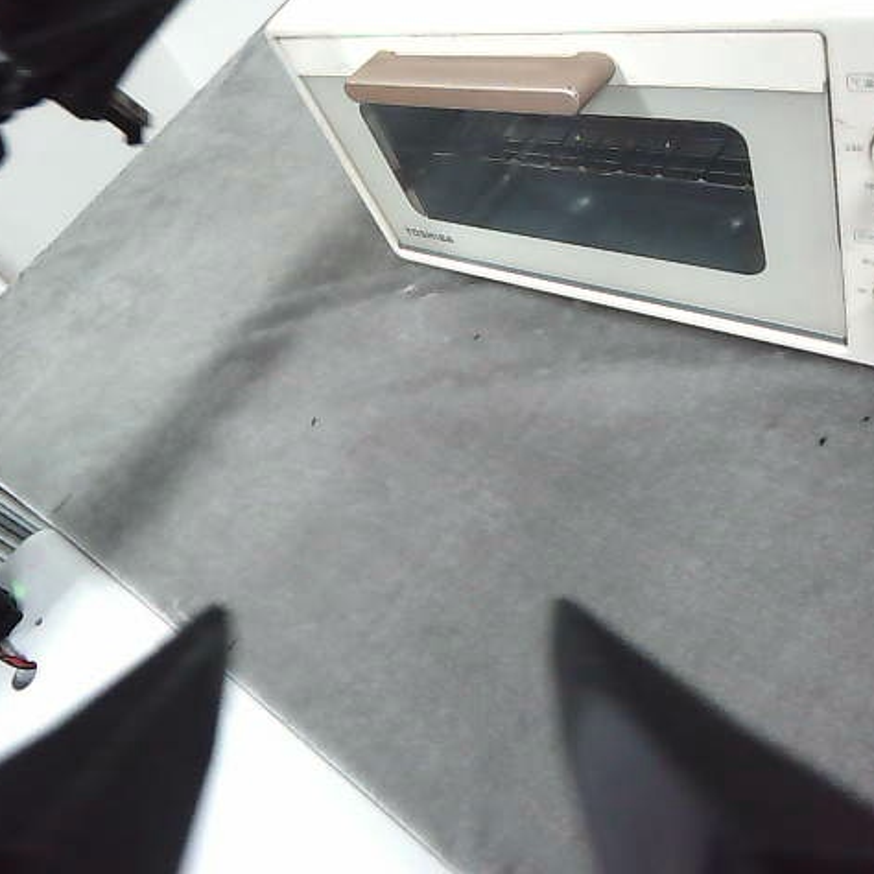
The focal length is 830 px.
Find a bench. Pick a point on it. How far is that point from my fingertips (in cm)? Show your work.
Where the fingertips would meet: pixel (392, 628), depth: about 12.3 cm
Bench: pixel (519, 489), depth: about 46.0 cm
Forward = object depth - fingertip depth = 46.0 - 12.3 = 33.7 cm
Right of the fingertips: about 7.3 cm
Down from the fingertips: about 0.4 cm
Distance = sqrt(forward^2 + right^2 + down^2) = sqrt(33.7^2 + 7.3^2 + 0.4^2) = 34.5 cm
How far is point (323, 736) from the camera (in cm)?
42.5
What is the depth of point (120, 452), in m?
0.628
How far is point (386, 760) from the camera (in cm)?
40.3
